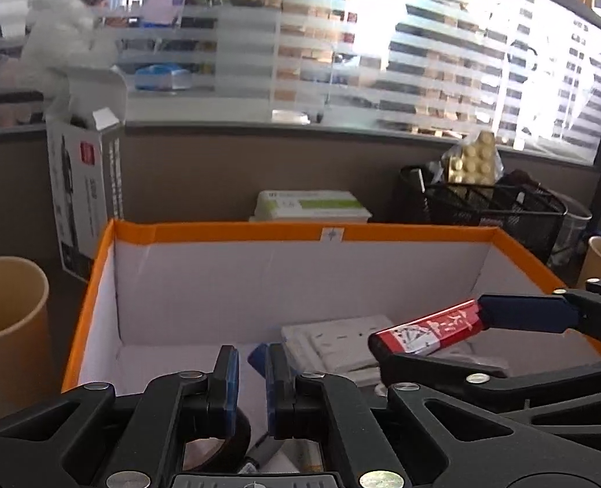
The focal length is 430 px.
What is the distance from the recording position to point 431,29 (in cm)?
37.8

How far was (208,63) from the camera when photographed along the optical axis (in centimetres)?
33.8

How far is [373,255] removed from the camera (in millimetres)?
296

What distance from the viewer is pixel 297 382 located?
103 millimetres

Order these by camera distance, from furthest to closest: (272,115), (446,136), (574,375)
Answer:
(446,136) > (272,115) > (574,375)

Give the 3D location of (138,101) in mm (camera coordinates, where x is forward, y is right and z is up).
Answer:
(334, -135, 122)

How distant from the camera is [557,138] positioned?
499 millimetres

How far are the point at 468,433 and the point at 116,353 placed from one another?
24.9 centimetres

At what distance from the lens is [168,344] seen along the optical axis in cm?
29.6

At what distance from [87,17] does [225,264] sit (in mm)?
232

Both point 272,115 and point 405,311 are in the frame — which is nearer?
point 405,311

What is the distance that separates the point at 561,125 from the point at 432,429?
1.852 ft

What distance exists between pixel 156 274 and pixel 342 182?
0.223m

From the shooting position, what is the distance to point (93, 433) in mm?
74

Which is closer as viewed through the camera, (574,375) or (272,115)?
(574,375)

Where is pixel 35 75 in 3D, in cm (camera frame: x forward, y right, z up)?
(29.1, -21.7, 14.3)

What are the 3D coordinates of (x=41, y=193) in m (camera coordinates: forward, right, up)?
(0.328, -0.225, 0.046)

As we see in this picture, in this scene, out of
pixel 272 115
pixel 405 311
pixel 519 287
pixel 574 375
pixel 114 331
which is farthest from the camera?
pixel 272 115

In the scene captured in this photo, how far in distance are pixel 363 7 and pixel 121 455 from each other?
392mm

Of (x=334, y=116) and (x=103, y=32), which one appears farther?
(x=334, y=116)

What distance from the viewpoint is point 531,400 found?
4.47 inches

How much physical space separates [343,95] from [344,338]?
8.91 inches

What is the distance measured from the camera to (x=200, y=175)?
377 mm
